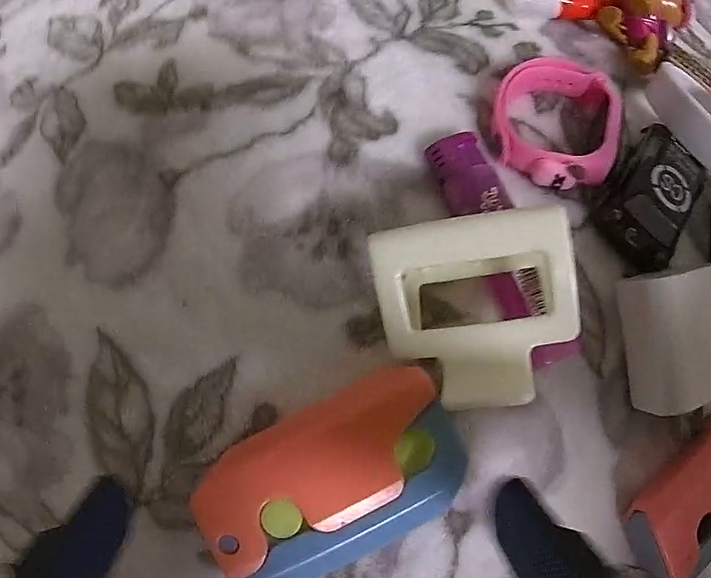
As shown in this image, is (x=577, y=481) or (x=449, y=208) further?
(x=449, y=208)

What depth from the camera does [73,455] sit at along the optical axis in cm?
12.1

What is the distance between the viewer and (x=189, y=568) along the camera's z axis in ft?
0.372

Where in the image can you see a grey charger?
(676, 346)

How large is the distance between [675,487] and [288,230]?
0.488 feet

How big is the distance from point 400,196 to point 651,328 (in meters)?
0.090

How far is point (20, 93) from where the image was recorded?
0.542 feet

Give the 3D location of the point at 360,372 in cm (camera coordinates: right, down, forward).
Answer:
(0.2, 2.4, 13.5)

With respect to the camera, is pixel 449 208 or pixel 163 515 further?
pixel 449 208

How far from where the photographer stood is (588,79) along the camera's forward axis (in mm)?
161

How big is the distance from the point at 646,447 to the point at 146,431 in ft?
0.536

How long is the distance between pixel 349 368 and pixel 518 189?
0.086 metres

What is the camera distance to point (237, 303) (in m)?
0.139

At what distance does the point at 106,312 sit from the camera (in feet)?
0.447

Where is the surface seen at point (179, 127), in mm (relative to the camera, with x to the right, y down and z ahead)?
(-63, -61, 158)

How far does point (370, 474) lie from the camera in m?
0.107

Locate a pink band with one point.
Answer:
(554,130)

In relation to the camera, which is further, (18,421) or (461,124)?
(461,124)

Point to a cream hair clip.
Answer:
[477, 306]

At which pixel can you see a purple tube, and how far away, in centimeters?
(471, 183), 14.6 centimeters

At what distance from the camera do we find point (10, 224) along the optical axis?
14.4 centimetres
